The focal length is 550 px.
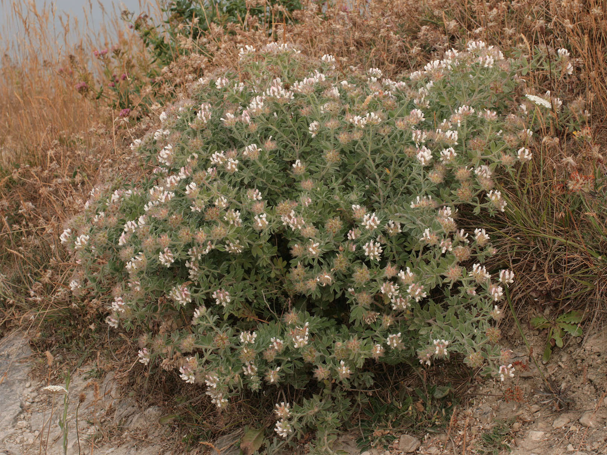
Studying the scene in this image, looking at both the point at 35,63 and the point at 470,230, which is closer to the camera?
the point at 470,230

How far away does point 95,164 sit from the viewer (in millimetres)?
5278

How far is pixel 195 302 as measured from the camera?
2859 millimetres

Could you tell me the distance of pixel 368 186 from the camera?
2.78m

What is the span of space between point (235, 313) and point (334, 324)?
0.48m

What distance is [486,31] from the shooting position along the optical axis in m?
4.24

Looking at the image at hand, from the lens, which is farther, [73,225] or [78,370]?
[78,370]

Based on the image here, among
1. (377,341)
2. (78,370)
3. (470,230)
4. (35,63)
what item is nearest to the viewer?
(377,341)

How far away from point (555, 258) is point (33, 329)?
364cm

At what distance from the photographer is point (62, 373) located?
3.80 meters

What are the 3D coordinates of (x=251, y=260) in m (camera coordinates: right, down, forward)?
(-0.26, 0.17, 2.82)

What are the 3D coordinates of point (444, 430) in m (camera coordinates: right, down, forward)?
(0.68, 0.97, 2.65)

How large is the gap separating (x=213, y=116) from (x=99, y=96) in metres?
3.56

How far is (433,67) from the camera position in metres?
3.08

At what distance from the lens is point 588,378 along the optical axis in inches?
102

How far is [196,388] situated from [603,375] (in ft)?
6.93

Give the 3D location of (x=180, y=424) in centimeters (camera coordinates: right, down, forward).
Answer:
(-69, 110, 310)

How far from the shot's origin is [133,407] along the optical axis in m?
3.35

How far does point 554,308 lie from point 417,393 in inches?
33.2

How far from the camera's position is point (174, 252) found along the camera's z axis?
8.40 feet

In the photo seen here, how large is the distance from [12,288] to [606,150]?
4.37m

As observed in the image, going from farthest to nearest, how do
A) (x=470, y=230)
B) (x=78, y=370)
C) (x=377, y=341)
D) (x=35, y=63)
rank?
(x=35, y=63), (x=78, y=370), (x=470, y=230), (x=377, y=341)

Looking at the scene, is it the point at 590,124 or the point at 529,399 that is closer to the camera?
the point at 529,399
